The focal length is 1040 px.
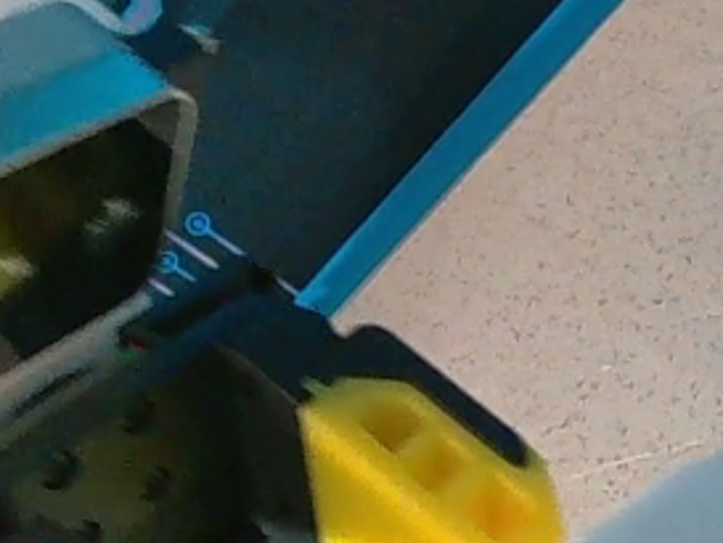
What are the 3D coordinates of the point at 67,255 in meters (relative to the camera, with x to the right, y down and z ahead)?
(-0.042, -0.002, 0.150)

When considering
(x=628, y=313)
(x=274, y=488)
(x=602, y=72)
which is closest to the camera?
(x=274, y=488)

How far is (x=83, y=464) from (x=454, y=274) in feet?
1.58

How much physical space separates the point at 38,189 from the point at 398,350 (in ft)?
0.24

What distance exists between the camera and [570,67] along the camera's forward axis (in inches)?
26.27

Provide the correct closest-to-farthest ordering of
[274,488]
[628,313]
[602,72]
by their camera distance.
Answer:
1. [274,488]
2. [628,313]
3. [602,72]

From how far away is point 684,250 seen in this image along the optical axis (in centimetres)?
50.4

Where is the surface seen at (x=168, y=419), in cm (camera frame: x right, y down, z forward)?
(-3.3, 2.5, 17.7)

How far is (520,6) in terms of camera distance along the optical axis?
2.411 ft

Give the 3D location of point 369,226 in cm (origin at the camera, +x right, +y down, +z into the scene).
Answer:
(0.6, -3.2, 77.0)

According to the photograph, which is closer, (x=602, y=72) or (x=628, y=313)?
(x=628, y=313)

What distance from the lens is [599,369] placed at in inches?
19.74

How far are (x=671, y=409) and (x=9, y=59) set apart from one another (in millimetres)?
383

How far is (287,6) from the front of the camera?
69.3 centimetres

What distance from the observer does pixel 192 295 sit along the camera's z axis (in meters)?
0.20

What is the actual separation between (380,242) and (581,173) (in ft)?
0.59

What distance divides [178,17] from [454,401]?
0.55 meters

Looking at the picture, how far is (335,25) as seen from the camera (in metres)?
0.71

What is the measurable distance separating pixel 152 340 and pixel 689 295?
0.36 metres

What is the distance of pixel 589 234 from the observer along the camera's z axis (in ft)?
1.85

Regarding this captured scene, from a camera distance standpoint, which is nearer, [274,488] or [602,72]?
[274,488]

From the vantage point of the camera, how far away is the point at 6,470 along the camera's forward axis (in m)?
0.16
